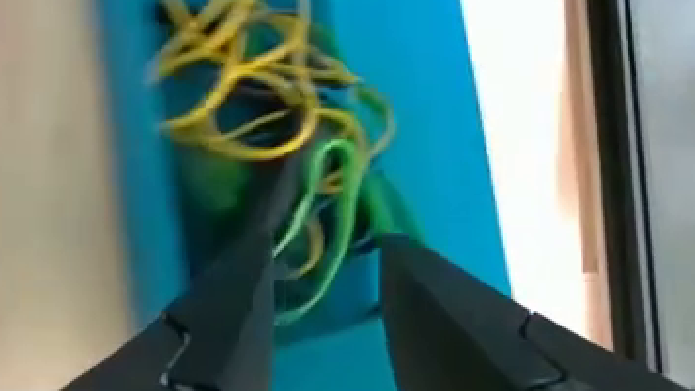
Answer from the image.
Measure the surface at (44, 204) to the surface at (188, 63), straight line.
About 2.8 inches.

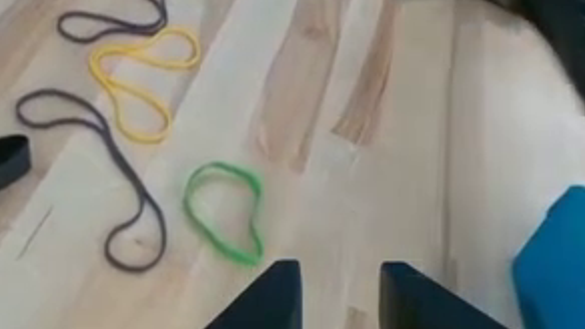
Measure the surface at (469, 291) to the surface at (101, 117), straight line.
About 9.7 inches.

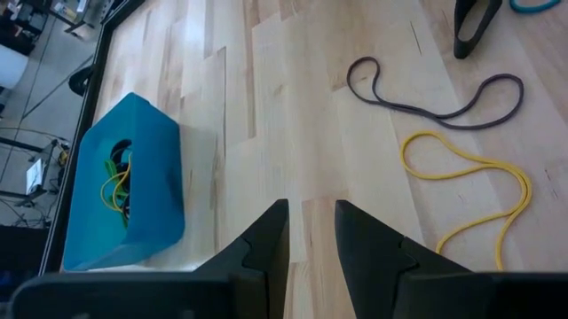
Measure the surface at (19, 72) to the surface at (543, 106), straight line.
About 242.1 inches.

